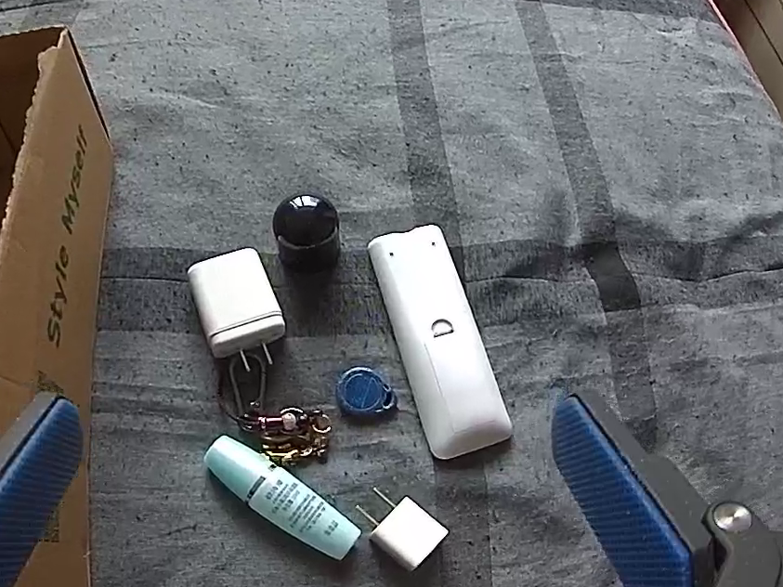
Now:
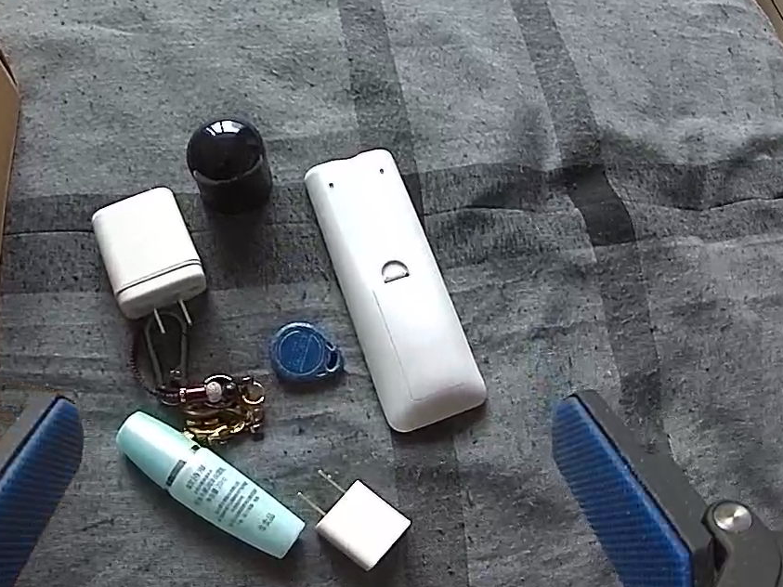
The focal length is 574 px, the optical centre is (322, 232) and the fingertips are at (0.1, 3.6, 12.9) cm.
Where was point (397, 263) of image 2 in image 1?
[444, 321]
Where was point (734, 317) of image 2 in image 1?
[722, 373]
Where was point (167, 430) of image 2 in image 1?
[249, 452]
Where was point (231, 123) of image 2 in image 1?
[309, 198]
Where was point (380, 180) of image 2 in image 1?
[431, 252]
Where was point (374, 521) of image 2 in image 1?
[419, 530]
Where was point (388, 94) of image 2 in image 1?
[439, 176]
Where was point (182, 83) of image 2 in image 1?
[262, 156]
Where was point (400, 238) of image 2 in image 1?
[447, 301]
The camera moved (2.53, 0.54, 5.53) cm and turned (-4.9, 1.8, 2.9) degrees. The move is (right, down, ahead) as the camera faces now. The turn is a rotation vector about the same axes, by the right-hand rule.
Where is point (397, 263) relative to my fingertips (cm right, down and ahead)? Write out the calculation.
Match in image 1: (444, 321)
Lens distortion: too large to triangulate
Depth by eye ≈ 25.8 cm
Right of the camera = (x − centre x) × depth / focal length = (397 − 322) × 25.8 / 574 = 3.4 cm
Down from the camera = (y − centre y) × depth / focal length = (263 − 232) × 25.8 / 574 = 1.4 cm
Offset = (right, down, depth) − fingertips = (3.4, 1.4, 25.8) − (0.1, 3.6, 12.9) = (3.3, -2.2, 12.9) cm
Would closing now pinch that exact spot? no
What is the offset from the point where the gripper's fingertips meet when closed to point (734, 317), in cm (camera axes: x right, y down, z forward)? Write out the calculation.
Match in image 1: (722, 373)
Lens distortion: too large to triangulate
Depth by eye ≈ 25.1 cm
Right of the camera ≈ 22.4 cm
Down from the camera ≈ 4.6 cm
Offset = (right, down, depth) − fingertips = (22.4, 4.6, 25.1) − (0.1, 3.6, 12.9) = (22.3, 1.0, 12.2) cm
Would closing now pinch that exact spot? no
